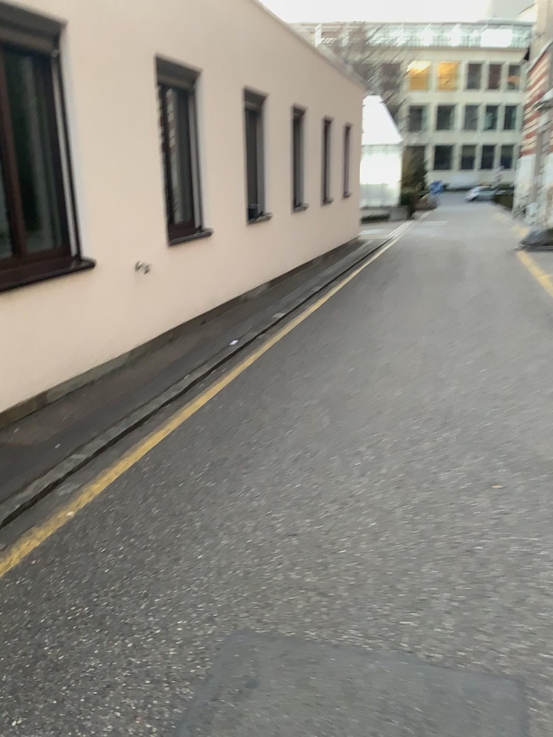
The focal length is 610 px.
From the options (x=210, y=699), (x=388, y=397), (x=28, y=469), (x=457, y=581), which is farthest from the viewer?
(x=388, y=397)

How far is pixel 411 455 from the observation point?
373 centimetres

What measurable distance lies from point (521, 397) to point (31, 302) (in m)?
3.64

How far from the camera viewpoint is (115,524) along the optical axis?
3047 mm

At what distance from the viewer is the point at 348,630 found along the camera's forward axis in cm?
224

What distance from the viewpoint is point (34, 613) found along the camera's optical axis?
239 cm

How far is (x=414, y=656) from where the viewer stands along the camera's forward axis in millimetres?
2105

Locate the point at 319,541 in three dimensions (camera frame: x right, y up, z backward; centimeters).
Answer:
(21, -84, -284)

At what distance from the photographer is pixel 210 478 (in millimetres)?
3539

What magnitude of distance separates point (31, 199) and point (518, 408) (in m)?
3.81

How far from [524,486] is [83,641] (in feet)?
7.61

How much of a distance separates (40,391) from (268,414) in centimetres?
167

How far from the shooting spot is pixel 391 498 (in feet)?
10.6

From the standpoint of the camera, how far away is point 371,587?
8.17 feet

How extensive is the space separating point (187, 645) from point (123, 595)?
416mm

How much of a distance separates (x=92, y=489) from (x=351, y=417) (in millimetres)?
1857

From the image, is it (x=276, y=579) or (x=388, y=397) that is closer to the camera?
(x=276, y=579)

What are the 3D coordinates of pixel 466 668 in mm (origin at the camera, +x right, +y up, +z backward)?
(642, -1032, -2055)

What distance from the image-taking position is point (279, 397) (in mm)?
4824

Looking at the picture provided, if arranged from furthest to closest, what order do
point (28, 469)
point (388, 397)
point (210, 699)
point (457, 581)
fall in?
point (388, 397) > point (28, 469) > point (457, 581) > point (210, 699)

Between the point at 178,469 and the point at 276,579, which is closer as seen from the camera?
the point at 276,579

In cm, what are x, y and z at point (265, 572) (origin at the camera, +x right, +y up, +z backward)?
(-4, -91, -261)
